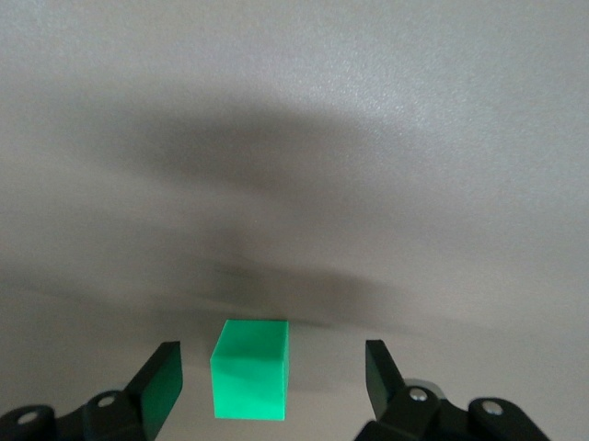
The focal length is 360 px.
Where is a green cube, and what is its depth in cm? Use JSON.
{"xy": [249, 368], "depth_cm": 16.5}
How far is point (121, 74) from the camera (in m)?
0.17
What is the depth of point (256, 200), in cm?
18.1
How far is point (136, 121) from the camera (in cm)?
17.3
